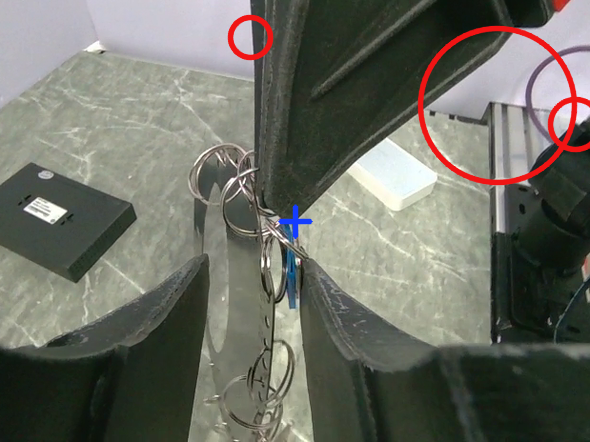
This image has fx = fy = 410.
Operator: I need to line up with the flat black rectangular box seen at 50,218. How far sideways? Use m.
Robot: I'd say 0.234m left.
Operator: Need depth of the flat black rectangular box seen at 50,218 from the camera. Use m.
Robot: 0.443m, roughly.
